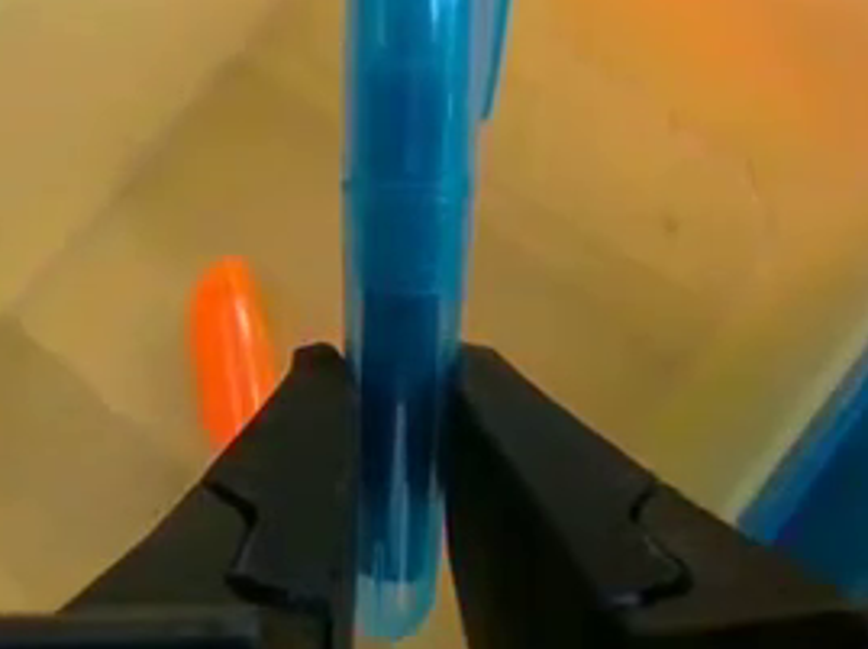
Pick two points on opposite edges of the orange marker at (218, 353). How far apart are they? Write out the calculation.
True size ≈ 1.5 cm
Endpoints: (191, 358), (268, 345)
Size in pixels = √((268 − 191)² + (358 − 345)²) = 78 px
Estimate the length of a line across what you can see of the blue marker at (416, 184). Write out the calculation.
True size ≈ 1.2 cm
Endpoints: (347, 180), (473, 188)
Size in pixels = √((473 − 347)² + (188 − 180)²) = 126 px
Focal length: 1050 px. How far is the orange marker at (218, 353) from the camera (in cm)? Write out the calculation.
Depth = focal length × true size ÷ size in pixels = 1050 × 1.5 ÷ 78 = 20.2 cm
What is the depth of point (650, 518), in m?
0.07
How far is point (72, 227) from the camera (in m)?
0.21
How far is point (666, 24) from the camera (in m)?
0.20
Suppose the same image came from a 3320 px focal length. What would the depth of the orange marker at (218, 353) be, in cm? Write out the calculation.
Depth = focal length × true size ÷ size in pixels = 3320 × 1.5 ÷ 78 = 63.8 cm
